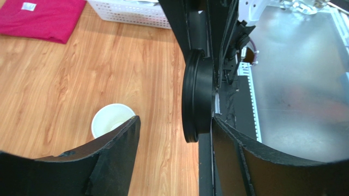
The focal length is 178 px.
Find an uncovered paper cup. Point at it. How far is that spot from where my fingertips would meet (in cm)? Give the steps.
Where the fingertips would meet: at (176, 122), depth ≈ 14.9 cm
Uncovered paper cup: at (111, 120), depth ≈ 40.8 cm
Forward = object depth − fingertip depth = 40.8 − 14.9 = 25.9 cm
Right of the fingertips ≈ -15.0 cm
Down from the fingertips ≈ 3.0 cm
Distance = √(forward² + right² + down²) = √(25.9² + (-15.0)² + 3.0²) = 30.1 cm
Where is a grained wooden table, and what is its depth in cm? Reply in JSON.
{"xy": [61, 81], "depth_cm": 47.3}
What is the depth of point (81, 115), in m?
0.444
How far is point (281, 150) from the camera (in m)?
0.460
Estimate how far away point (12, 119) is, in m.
0.422
